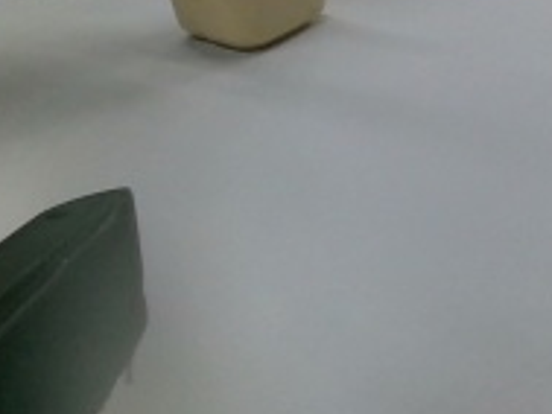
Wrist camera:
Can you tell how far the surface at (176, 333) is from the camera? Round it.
I'd estimate 22 cm.
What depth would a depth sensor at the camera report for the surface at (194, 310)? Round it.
Estimated at 23 cm.
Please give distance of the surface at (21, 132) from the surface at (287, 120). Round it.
Approximately 14 cm.
